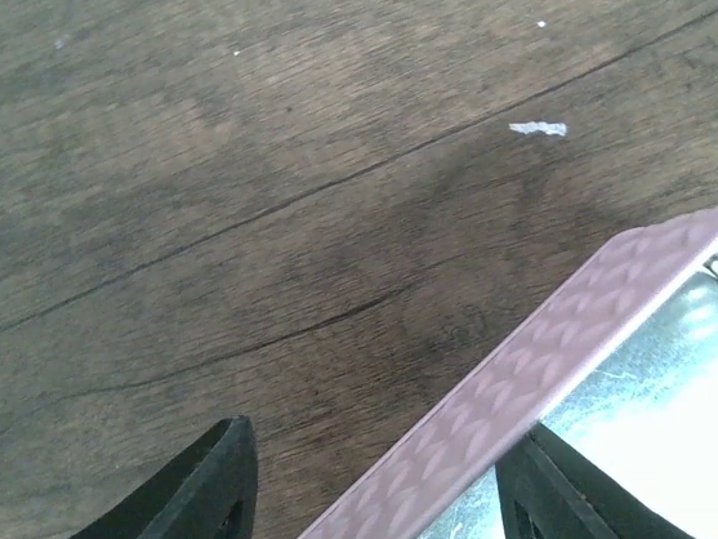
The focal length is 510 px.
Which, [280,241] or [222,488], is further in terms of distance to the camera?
[280,241]

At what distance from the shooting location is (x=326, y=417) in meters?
0.127

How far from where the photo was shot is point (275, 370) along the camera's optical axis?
0.128 metres

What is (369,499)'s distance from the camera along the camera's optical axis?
0.096 metres

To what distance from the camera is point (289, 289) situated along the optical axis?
13.0 cm

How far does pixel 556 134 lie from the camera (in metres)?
0.131

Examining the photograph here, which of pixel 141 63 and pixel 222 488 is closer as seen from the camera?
pixel 222 488

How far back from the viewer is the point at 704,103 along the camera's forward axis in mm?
130

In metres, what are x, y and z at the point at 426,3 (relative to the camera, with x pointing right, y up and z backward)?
(0.018, 0.072, -0.135)

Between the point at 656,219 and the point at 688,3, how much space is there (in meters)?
0.061

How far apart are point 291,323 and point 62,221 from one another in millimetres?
66

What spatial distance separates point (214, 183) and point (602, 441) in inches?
4.63

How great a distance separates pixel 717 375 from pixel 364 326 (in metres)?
0.089

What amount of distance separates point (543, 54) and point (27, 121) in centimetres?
13.9

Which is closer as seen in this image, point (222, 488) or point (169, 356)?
point (222, 488)

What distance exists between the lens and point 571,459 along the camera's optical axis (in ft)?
0.234

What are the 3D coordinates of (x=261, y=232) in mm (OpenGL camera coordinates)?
(-25, 9, -131)

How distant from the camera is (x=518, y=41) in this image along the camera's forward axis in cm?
13.3

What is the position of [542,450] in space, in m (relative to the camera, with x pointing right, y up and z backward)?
(0.027, -0.027, -0.074)

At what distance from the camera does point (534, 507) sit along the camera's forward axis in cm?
7.1

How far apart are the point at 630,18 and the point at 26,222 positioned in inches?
6.69
